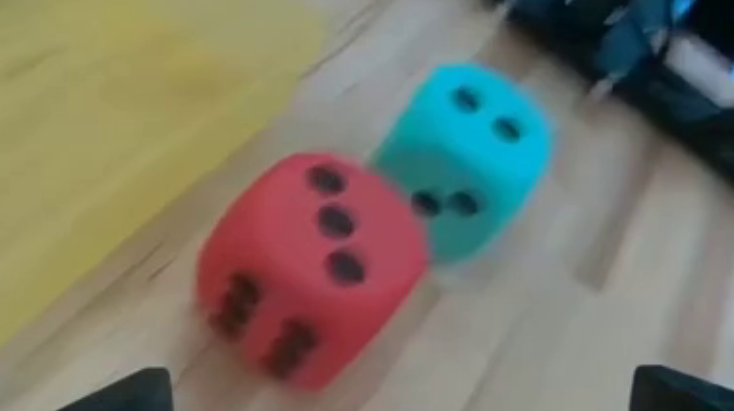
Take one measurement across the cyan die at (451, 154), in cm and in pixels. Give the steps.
True size ≈ 7.8 cm
Edge pixels: (403, 114), (519, 210)
Apparent size = sqrt((519 - 403)^2 + (210 - 114)^2) = 151 px
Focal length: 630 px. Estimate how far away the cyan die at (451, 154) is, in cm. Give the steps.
Depth = focal length * true size / apparent size = 630 * 7.8 / 151 = 32.5 cm
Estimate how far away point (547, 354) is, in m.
0.372
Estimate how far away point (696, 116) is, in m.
0.529
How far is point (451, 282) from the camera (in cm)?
37.2
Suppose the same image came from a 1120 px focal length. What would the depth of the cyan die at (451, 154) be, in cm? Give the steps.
Depth = focal length * true size / apparent size = 1120 * 7.8 / 151 = 57.9 cm
